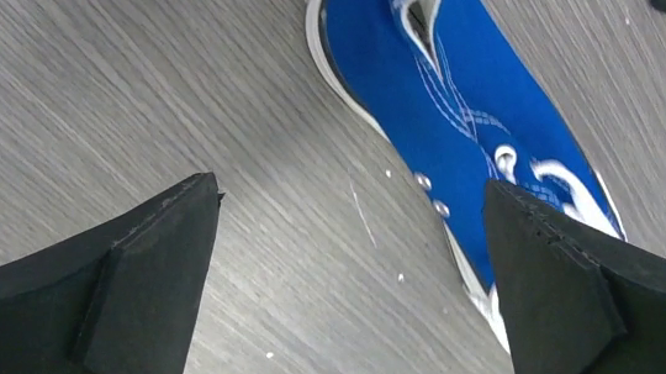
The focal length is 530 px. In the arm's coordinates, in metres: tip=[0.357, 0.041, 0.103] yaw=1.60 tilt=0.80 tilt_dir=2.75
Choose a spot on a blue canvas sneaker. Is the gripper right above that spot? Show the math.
Blue canvas sneaker: at (421, 67)
Spot straight below the gripper: (268, 138)
Offset right in the picture ≈ 0.039 m
Offset up in the picture ≈ 0.032 m
Picture right, in the arm's axes = (cos(yaw), sin(yaw)) = (cos(1.60), sin(1.60)) = (-0.029, 1.000)
Picture up, in the arm's axes = (-sin(yaw), cos(yaw)) = (-1.000, -0.029)
Move = offset right * picture right + offset up * picture up = 0.039 * (-0.029, 1.000) + 0.032 * (-1.000, -0.029) = (-0.033, 0.038) m
New position = tip + move = (0.357, 0.041) + (-0.033, 0.038) = (0.324, 0.079) m
Length of the move = sqrt((-0.033)^2 + 0.038^2) = 0.050 m
Lined up (within 0.02 m)? 0.050 >= 0.02, so no
